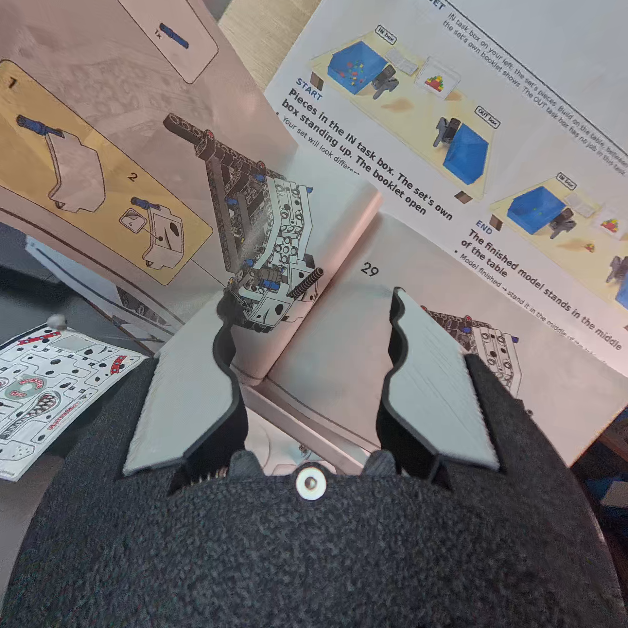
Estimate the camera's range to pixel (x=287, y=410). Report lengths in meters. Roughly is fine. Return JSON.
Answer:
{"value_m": 0.16}
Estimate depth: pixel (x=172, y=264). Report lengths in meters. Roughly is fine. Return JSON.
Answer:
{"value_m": 0.14}
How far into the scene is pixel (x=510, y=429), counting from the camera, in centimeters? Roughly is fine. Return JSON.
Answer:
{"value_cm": 7}
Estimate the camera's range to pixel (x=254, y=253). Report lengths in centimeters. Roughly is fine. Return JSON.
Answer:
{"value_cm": 15}
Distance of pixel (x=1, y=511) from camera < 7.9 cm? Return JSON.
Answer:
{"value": false}
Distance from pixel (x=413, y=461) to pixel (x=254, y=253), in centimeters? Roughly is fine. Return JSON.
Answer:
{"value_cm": 12}
